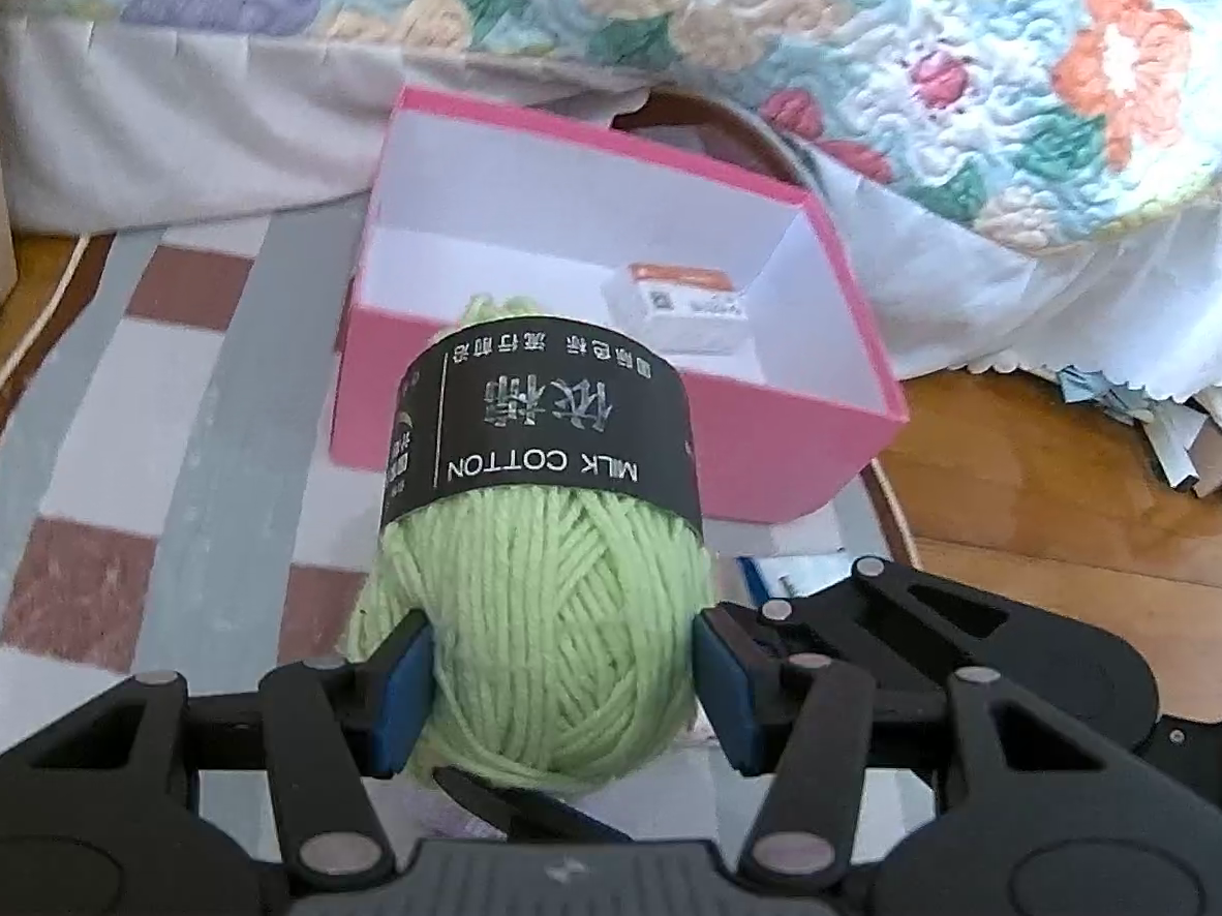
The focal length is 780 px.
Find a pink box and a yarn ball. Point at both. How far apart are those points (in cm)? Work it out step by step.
Pink box: pixel (505, 201), depth ≈ 48.2 cm
Yarn ball: pixel (562, 603), depth ≈ 12.8 cm
Offset in the image plane ≈ 19.1 cm
Depth offset = 48.2 - 12.8 = 35.4 cm
Straight-line distance = √(offset in the image plane² + depth offset²) = √(19.1² + 35.4²) = 40.2 cm
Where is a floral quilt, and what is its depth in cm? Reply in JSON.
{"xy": [1057, 28], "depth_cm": 34.8}
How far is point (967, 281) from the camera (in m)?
0.51
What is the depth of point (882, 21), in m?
0.39
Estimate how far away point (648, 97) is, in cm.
51.7
